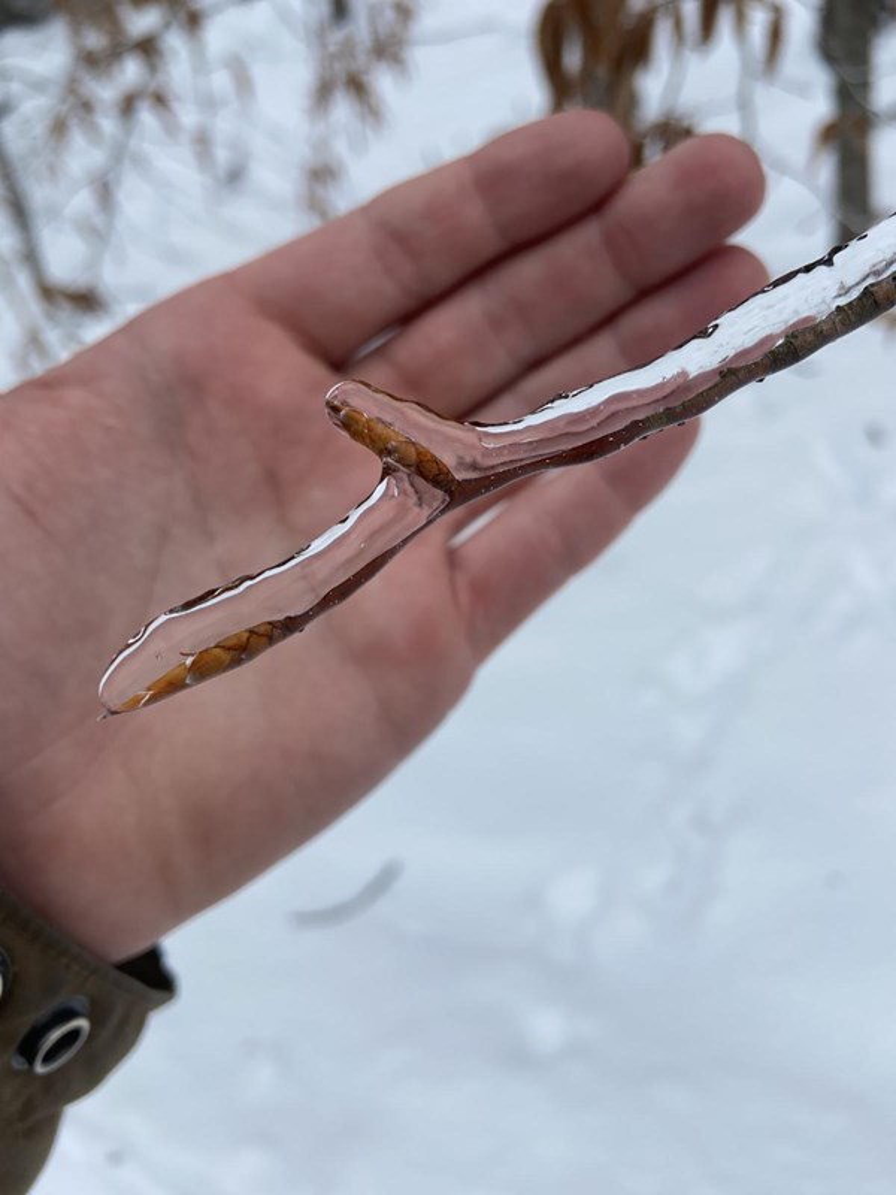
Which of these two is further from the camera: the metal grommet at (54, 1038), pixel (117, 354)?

Farther: pixel (117, 354)

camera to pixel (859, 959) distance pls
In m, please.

Estimated at 0.347 meters.

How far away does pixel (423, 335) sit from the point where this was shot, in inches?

Somewhere near 12.5 inches.

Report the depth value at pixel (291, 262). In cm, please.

It's about 30.8 centimeters away.

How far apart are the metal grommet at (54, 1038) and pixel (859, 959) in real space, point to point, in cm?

Close to 19.8 centimeters.

